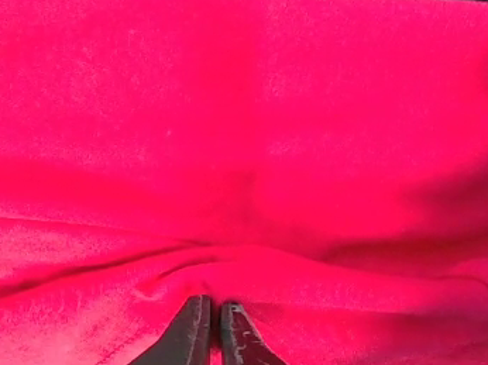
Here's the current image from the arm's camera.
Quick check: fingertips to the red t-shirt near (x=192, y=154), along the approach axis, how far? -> 0.034 meters more.
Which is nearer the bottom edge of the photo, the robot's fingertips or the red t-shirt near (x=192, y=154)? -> The robot's fingertips are closer to the bottom edge than the red t-shirt near (x=192, y=154).
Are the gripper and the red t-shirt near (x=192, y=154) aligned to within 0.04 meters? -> Yep.
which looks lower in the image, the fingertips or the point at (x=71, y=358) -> In the image, the point at (x=71, y=358) appears lower than the fingertips.
